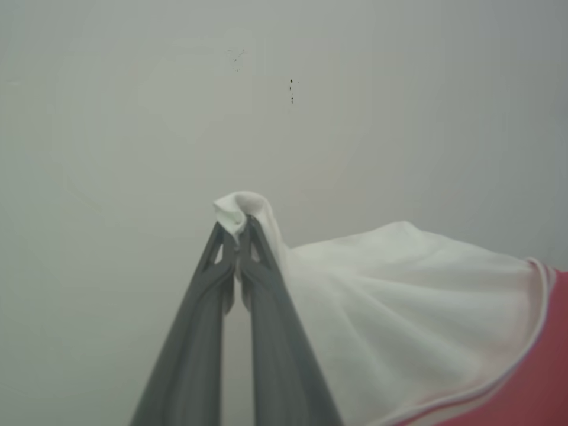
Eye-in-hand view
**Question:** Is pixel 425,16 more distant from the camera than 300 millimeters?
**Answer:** yes

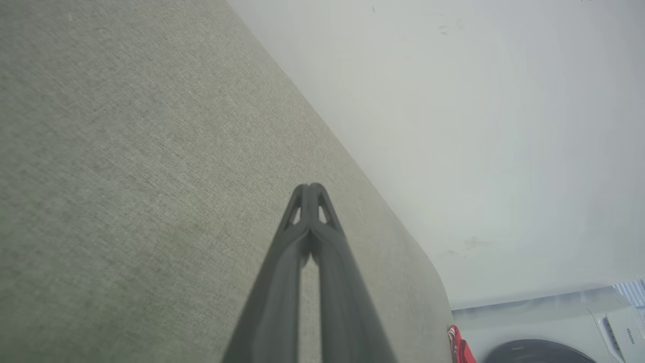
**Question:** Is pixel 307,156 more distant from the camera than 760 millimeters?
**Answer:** no

